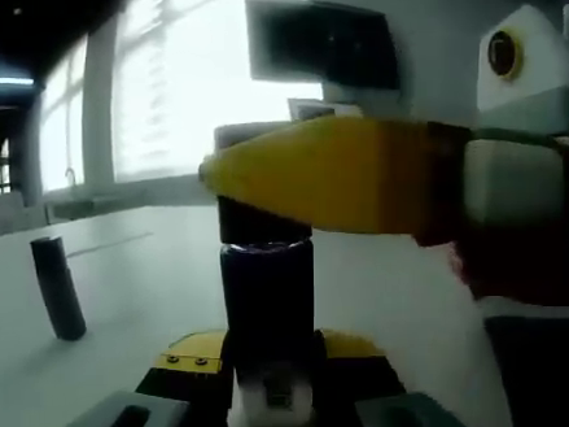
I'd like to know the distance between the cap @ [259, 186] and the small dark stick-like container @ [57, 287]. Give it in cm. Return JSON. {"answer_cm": 18.8}
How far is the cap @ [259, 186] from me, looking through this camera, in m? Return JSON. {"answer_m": 0.062}
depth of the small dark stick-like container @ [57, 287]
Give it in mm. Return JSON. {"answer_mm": 143}
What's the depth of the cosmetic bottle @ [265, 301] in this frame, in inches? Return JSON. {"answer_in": 3.5}
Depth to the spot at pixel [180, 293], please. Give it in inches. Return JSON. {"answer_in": 10.0}
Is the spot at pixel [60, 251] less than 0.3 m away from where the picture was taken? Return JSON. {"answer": true}
